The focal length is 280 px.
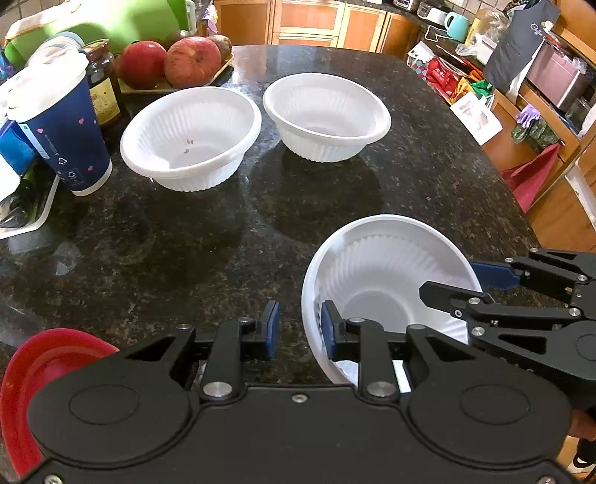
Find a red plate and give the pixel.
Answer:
(26, 383)

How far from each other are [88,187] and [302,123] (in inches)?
9.95

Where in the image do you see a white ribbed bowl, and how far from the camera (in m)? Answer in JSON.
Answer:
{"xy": [387, 283], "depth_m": 0.201}

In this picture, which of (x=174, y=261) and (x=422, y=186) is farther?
(x=422, y=186)

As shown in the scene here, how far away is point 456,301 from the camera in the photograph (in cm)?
14.6

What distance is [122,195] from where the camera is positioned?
0.24 meters

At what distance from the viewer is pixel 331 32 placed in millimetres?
1951

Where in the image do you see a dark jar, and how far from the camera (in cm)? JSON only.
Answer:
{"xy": [104, 86], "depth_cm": 20.8}

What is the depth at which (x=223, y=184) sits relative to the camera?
259 millimetres

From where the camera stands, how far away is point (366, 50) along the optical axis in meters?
2.15

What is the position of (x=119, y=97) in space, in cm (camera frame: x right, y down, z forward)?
(-21.7, -17.4, 24.5)

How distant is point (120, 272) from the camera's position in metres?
0.20

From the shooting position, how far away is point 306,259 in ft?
0.75

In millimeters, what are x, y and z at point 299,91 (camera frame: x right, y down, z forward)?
(-2, -170, 280)

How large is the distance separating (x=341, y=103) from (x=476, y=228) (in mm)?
215

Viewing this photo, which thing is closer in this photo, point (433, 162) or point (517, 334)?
point (517, 334)

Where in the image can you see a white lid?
(51,85)

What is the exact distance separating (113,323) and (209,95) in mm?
231

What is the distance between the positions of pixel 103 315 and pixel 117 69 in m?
0.34

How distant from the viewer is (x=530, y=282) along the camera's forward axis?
0.465ft

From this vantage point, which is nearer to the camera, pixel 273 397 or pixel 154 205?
pixel 273 397
